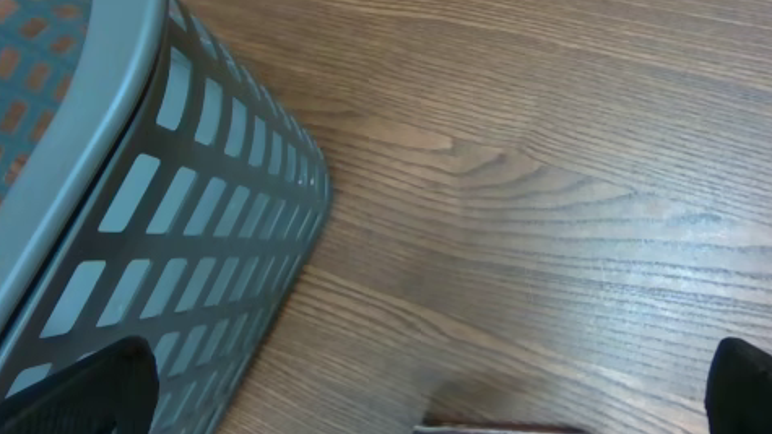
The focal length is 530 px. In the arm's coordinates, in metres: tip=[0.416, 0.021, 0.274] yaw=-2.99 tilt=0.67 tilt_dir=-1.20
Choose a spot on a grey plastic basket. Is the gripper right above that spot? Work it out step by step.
Grey plastic basket: at (104, 137)
Where the gripper would land: (489, 307)
Error right in the picture ≈ -0.076 m
Error up in the picture ≈ 0.047 m
Picture right, in the arm's axes = (cos(yaw), sin(yaw)) = (cos(-2.99), sin(-2.99)) = (-0.989, -0.151)
Picture up, in the arm's axes = (-sin(yaw), cos(yaw)) = (0.151, -0.989)
Move = error right × picture right + error up × picture up = -0.076 × (-0.989, -0.151) + 0.047 × (0.151, -0.989) = (0.082, -0.035) m
New position = tip + move = (0.416, 0.021) + (0.082, -0.035) = (0.498, -0.014) m
Distance to move = √(0.082² + (-0.035)²) = 0.089 m
Lined up (within 0.02 m)? 0.089 ≥ 0.02, so no
